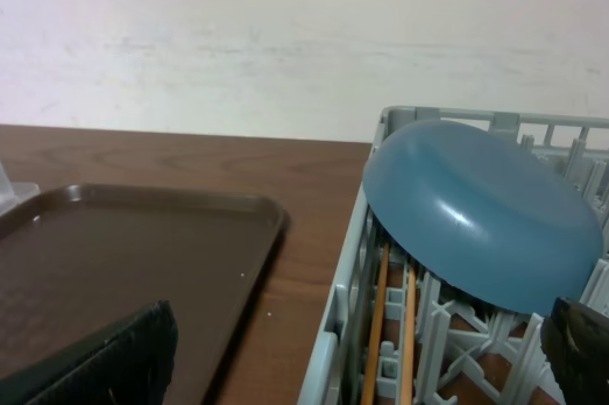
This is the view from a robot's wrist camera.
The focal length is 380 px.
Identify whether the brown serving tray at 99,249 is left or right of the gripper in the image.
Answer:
Left, that's it.
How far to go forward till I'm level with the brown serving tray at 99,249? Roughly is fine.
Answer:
Around 24 centimeters forward.
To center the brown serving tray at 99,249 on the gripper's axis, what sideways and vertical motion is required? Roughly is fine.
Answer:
You'd move 26 centimeters left and 14 centimeters down.
